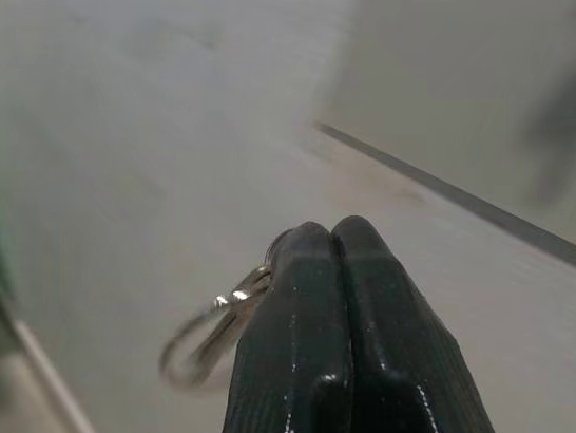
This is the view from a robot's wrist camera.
From the viewpoint of this photo, the surface at (x=165, y=183) is 464mm away.
The real-world distance between the surface at (x=568, y=82) and the surface at (x=157, y=51) is approximately 366mm.
Between the surface at (x=480, y=217) and the surface at (x=568, y=82), the nearer to the camera turns out to be the surface at (x=568, y=82).
In camera coordinates, the surface at (x=565, y=100) has a depth of 203mm.
Of the surface at (x=382, y=263) and the surface at (x=157, y=51), the one sitting further away is the surface at (x=157, y=51).
